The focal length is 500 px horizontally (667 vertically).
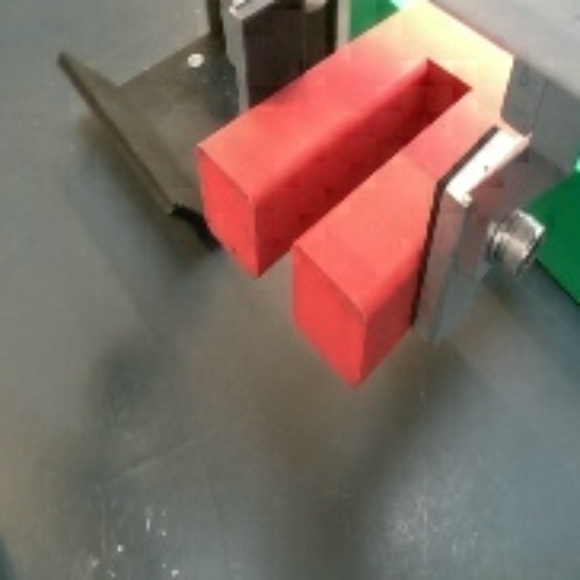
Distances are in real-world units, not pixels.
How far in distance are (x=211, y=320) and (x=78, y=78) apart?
129mm

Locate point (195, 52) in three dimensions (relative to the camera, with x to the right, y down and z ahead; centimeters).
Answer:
(-6.2, -11.8, 34.0)

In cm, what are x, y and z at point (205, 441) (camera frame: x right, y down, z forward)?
(-3.7, 5.0, 22.0)

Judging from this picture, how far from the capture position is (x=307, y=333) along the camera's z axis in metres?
0.137

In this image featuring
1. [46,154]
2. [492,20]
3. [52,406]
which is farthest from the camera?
[46,154]

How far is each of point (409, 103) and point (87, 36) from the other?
0.282 metres

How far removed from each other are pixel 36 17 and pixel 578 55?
406 millimetres

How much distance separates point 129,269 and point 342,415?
12.7 centimetres

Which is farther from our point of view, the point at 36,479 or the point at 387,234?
the point at 36,479

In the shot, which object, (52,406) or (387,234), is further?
(52,406)

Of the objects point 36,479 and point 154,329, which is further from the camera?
point 154,329

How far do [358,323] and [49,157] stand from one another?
25.7cm

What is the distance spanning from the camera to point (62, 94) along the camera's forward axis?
336mm

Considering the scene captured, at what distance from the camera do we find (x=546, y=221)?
24.7 cm

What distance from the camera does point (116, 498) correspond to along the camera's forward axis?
0.210 metres

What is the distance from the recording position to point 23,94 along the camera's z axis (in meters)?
0.337

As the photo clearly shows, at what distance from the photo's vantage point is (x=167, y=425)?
22.4cm

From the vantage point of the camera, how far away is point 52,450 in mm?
221

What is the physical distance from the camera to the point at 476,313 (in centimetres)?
24.7

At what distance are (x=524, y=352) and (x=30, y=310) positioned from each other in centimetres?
24.6

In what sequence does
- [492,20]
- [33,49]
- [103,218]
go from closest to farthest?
[492,20] → [103,218] → [33,49]

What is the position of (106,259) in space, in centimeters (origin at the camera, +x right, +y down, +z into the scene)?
(-9.7, -1.2, 27.0)

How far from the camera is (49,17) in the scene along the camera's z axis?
378 millimetres
